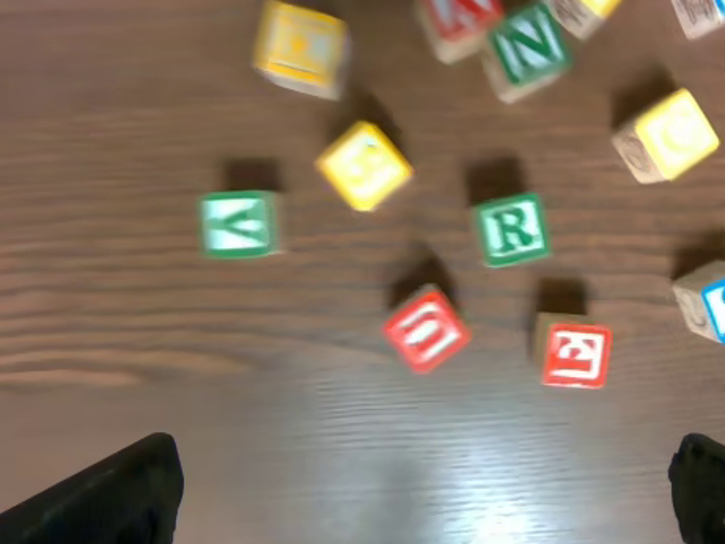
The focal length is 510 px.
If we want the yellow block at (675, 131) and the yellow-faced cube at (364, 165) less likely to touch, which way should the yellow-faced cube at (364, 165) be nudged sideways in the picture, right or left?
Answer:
left
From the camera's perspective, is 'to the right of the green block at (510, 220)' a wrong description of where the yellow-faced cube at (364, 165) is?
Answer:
yes
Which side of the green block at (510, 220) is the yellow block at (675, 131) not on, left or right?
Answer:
left
